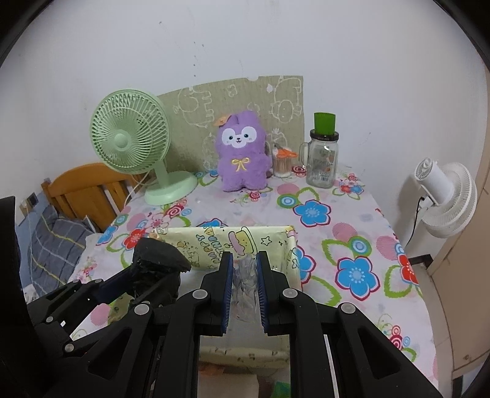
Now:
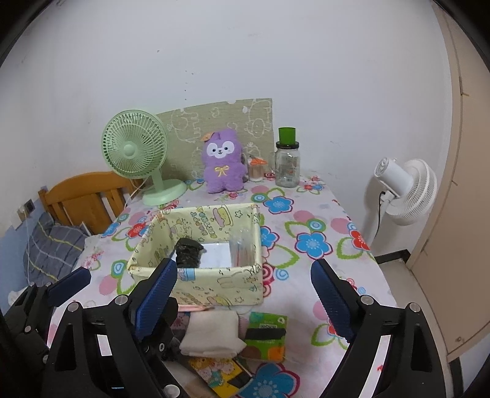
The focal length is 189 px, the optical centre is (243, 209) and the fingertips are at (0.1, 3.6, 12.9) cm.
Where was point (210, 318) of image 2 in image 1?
[225, 389]
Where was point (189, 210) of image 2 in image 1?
[195, 231]
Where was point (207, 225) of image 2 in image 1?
[220, 251]
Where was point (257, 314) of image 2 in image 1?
[284, 386]
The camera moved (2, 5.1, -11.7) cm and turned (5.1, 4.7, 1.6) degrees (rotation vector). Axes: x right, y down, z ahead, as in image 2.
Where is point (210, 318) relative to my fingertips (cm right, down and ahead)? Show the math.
Same point in image 1: (225, 389)
Lens distortion: too large to triangulate
Estimated depth ≈ 23.4 cm
Right of the camera ≈ -4.6 cm
Down from the camera ≈ 15.4 cm
From the fingertips = (right, down, depth) - fingertips = (-4.6, 15.4, 23.4) - (0.1, 3.6, 12.9) = (-4.7, 11.8, 10.5) cm
If I closed now, would that point be between the fingertips? no
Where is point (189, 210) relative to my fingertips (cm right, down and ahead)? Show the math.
Same point in image 1: (195, 231)
Lens distortion: small
Without the rotation = (195, 231) rotated by (-5.1, -4.7, -1.6) degrees = (178, 251)
Disparity in y = 251 - 210 = 41 px
Pixels from centre = 251 - 209 = 42 px
Depth = (focal length * move down - pixels from centre * move ahead) / disparity = (189 * 5.1 - 42 * (-11.7)) / 41 = (963.9 - (-491.4)) / 41 = 1455.3 / 41 = 35.5 cm
Right of the camera ≈ -10.4 cm
Down from the camera ≈ 0.0 cm
From the fingertips = (right, down, depth) - fingertips = (-10.4, 0.0, 35.5) - (0.1, 3.6, 12.9) = (-10.5, -3.6, 22.6) cm
If I closed now, would that point be between the fingertips? no
